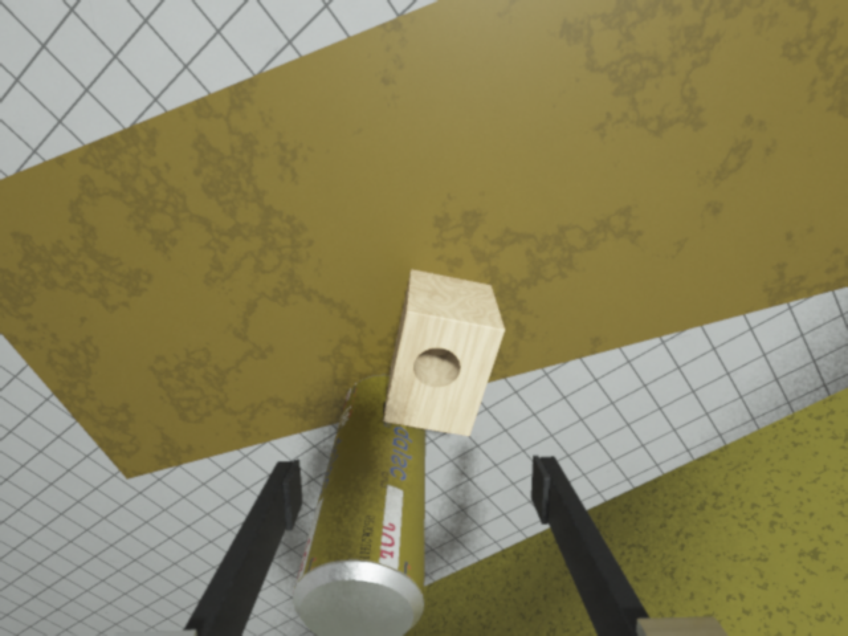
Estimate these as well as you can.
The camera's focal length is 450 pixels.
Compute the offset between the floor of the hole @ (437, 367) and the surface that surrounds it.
~30 mm

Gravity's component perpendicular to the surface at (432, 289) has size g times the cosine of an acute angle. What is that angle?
~90 degrees

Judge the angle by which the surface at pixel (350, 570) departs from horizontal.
~45 degrees

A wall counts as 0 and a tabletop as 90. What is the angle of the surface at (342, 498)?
~0 degrees

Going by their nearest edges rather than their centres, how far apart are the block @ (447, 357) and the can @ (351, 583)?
~4 mm

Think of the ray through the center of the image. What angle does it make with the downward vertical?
~27 degrees

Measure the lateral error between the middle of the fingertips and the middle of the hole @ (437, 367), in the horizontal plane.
~9 mm

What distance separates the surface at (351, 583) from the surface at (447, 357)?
~118 mm

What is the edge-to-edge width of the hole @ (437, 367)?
~23 mm

